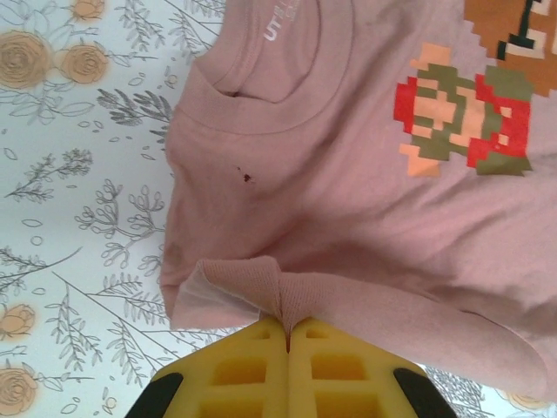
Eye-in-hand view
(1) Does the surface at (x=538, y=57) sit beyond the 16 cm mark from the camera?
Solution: Yes
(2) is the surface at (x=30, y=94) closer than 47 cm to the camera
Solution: Yes
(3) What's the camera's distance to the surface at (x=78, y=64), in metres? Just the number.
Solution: 0.217
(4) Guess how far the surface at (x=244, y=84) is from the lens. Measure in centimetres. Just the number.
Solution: 22.4
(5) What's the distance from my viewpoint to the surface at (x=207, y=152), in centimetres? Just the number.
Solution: 21.5
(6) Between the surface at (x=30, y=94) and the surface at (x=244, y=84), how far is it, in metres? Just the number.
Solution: 0.135
